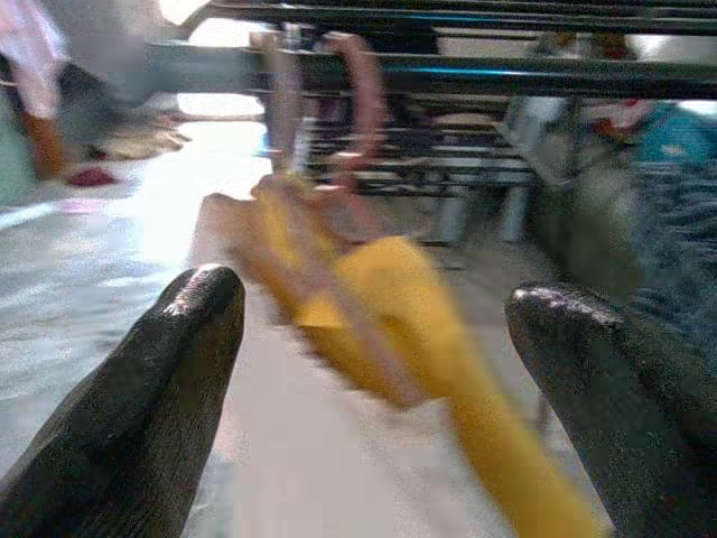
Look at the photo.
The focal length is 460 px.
Depth to the point at (588,417), please.
Answer:
about 7.7 centimeters
Quick sanity check: the point at (520,333) more than 6 centimeters out from the camera?
Answer:
yes
what is distance of the point at (627,462) to the camera
Answer:
about 6.8 centimeters
